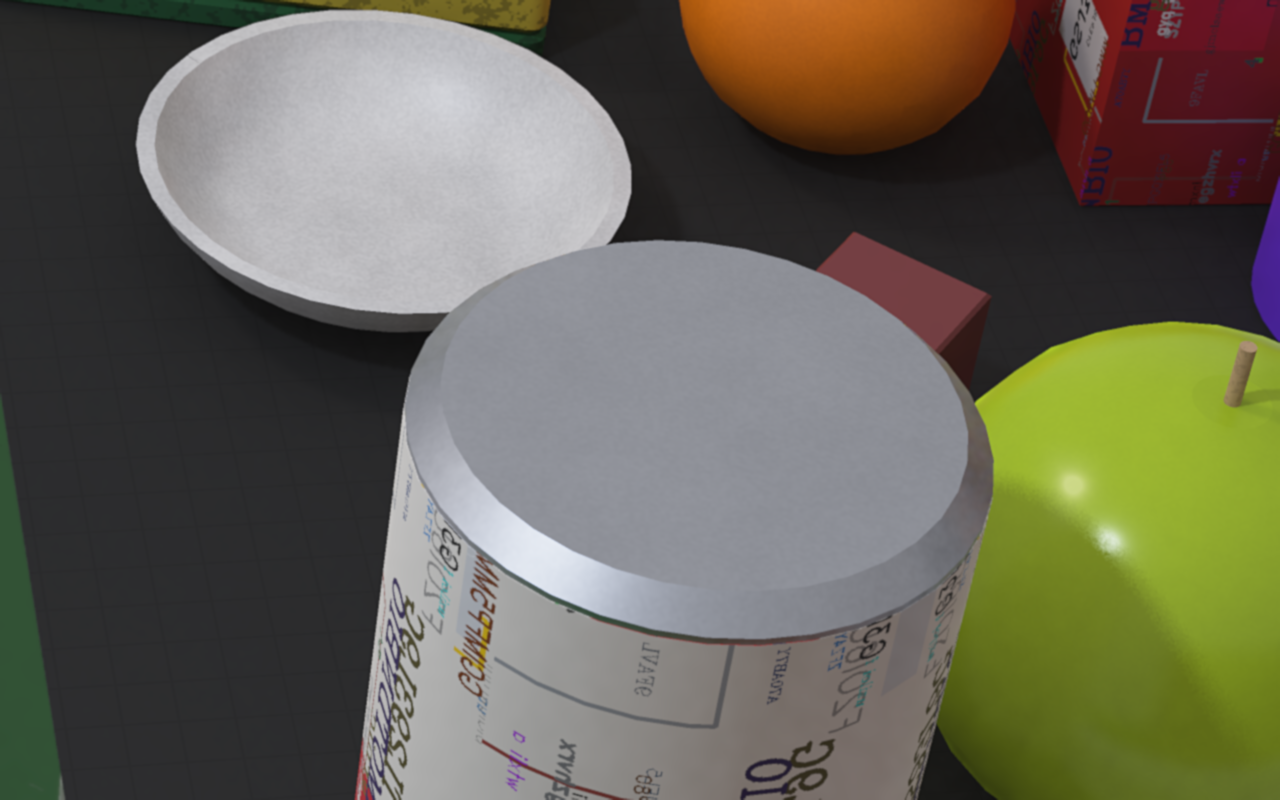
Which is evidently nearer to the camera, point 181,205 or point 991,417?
point 991,417

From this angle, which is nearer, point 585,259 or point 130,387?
point 585,259

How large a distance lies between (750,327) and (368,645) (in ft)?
0.419

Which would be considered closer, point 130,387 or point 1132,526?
point 1132,526

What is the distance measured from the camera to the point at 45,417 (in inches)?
25.75

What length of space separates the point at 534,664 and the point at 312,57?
0.246 meters

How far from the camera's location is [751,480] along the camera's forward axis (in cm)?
49.7

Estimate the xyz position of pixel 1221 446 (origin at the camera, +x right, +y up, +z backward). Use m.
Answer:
(0.081, -0.006, -0.571)

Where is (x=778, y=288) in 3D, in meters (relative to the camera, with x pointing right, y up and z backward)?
(0.018, 0.014, -0.526)

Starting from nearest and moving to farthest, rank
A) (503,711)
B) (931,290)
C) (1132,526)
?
(503,711) < (1132,526) < (931,290)

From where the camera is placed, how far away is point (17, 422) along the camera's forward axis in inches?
25.68

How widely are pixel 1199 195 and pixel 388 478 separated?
17.1cm

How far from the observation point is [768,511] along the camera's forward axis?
0.493 m

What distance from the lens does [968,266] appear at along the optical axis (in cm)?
71.6

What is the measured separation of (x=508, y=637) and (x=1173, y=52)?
0.863 feet

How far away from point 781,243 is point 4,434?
1.308 metres

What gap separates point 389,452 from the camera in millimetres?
659

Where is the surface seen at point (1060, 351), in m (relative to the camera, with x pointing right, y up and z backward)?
(0.061, 0.007, -0.598)

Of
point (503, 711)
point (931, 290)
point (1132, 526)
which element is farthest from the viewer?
point (931, 290)

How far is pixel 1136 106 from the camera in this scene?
720mm

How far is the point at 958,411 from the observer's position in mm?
512

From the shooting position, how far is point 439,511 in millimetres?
492

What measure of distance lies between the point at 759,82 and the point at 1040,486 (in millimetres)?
156
